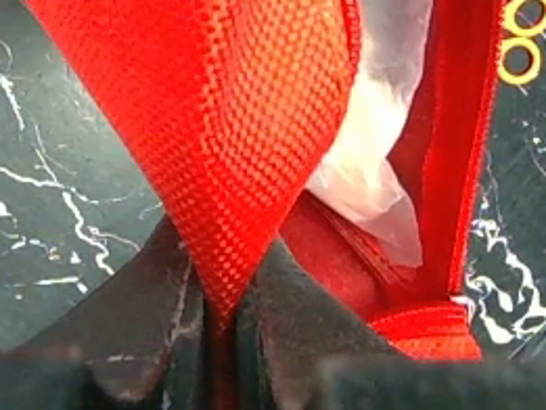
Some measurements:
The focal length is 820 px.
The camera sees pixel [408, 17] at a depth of 15.7 cm.
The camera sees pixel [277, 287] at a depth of 9.8 cm.
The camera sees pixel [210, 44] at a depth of 7.7 cm.
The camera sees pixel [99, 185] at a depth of 36.2 cm.
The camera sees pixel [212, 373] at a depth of 10.4 cm.
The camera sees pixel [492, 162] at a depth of 44.3 cm.
